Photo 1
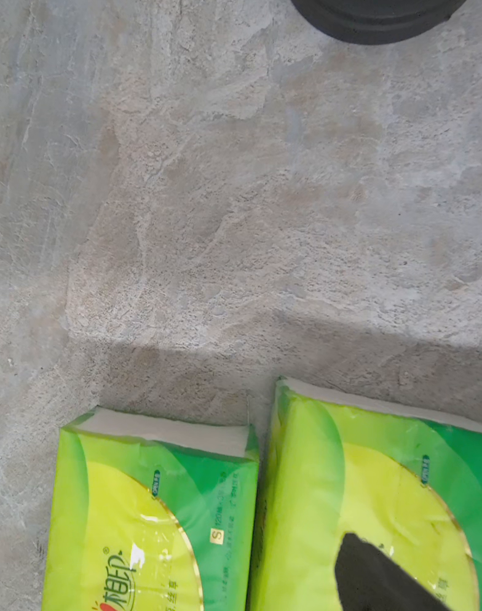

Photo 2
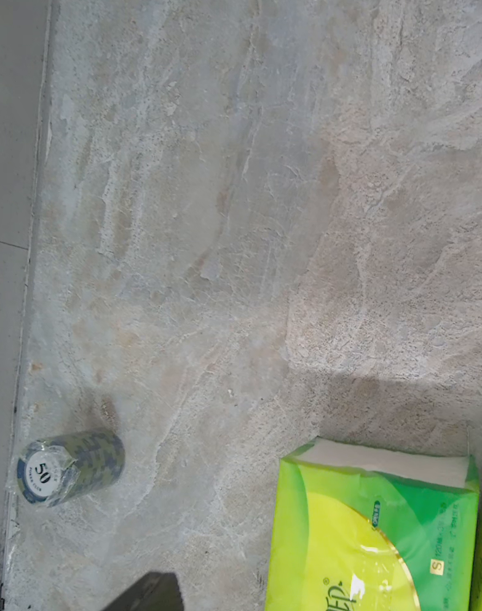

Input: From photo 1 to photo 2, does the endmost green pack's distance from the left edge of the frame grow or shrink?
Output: Grow.
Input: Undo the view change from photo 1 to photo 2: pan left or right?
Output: Right.
